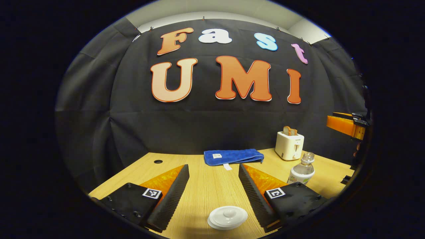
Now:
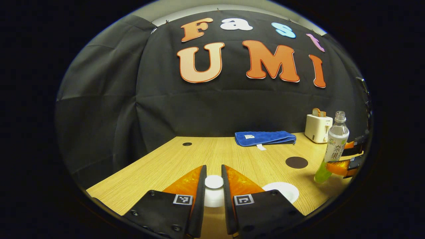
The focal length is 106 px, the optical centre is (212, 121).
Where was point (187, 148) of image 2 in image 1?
[158, 166]
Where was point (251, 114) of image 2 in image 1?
[219, 134]
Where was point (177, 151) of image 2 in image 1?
[148, 168]
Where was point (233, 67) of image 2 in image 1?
[204, 86]
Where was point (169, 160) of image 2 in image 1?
[141, 178]
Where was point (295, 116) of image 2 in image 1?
[265, 133]
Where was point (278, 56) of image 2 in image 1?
[251, 73]
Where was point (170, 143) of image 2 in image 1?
[143, 160]
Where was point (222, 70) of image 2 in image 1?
[192, 90]
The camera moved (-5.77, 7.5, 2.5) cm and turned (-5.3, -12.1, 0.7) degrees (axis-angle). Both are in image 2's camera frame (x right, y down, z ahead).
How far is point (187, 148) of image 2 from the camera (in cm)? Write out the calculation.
In image 1: (158, 166)
Lens distortion: too large to triangulate
Depth ≈ 53.9 cm
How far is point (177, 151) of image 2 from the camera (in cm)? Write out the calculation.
In image 1: (148, 168)
Lens distortion: too large to triangulate
Depth ≈ 49.9 cm
